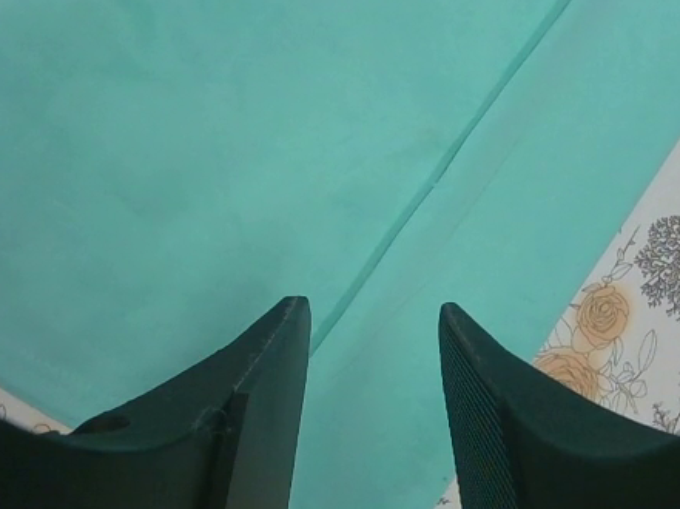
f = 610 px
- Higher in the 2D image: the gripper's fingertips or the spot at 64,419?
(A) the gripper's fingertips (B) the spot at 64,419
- (A)
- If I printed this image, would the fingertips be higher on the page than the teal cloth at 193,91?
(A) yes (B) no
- (B)
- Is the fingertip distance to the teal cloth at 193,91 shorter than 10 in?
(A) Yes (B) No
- (A)
